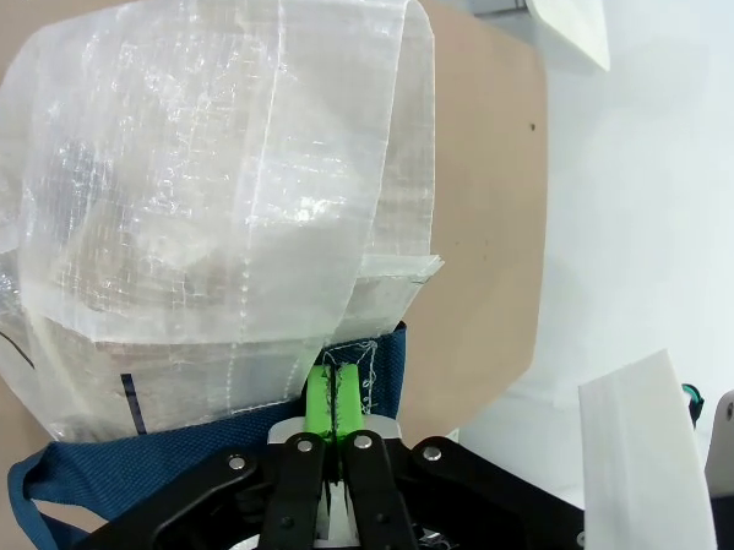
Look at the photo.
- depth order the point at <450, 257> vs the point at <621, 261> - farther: the point at <621, 261>
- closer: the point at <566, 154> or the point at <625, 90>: the point at <625, 90>
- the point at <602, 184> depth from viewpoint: 114.5 centimeters
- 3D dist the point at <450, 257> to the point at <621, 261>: 87.7 centimeters
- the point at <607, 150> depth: 111.7 centimeters
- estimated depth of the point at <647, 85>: 99.6 centimeters
